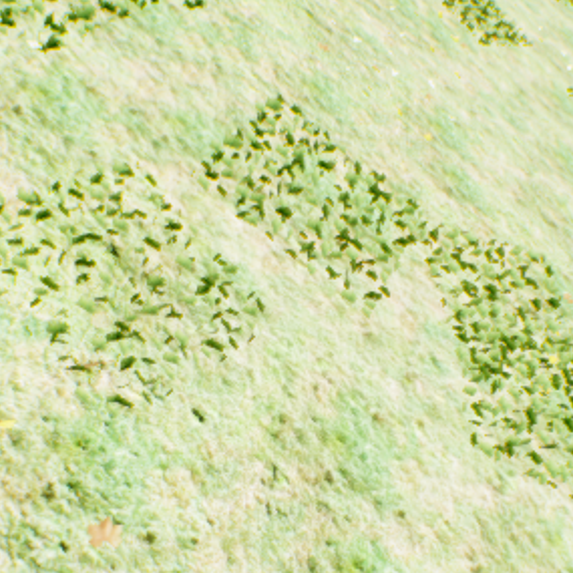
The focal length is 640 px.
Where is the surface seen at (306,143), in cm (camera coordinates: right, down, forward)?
(16, -104, 517)

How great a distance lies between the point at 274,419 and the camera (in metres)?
3.37

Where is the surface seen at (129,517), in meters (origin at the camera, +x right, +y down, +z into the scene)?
(-0.68, 1.01, 2.69)

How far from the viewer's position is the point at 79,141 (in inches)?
160

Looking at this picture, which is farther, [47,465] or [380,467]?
[380,467]

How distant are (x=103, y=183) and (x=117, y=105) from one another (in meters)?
0.79

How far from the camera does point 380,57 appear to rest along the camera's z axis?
6846 mm

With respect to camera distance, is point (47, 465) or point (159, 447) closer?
point (47, 465)

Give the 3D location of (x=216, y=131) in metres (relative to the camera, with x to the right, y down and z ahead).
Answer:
(-0.48, -1.03, 4.78)

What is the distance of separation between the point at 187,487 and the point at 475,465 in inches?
74.2

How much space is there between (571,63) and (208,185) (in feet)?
25.2

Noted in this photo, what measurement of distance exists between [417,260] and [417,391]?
1.25 meters

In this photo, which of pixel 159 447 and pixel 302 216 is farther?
pixel 302 216

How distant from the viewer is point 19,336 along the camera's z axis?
3.04 meters

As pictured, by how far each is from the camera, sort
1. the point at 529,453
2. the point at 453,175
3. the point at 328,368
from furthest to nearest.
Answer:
the point at 453,175 → the point at 529,453 → the point at 328,368

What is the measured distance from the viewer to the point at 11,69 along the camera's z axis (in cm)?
421

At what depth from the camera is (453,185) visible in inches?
233

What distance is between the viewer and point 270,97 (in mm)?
5397

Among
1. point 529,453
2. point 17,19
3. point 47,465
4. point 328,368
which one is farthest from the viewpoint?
point 17,19

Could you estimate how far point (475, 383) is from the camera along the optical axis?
14.2 feet

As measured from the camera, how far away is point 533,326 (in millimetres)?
4960

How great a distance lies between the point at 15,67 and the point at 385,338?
281 cm

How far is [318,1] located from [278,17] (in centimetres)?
84
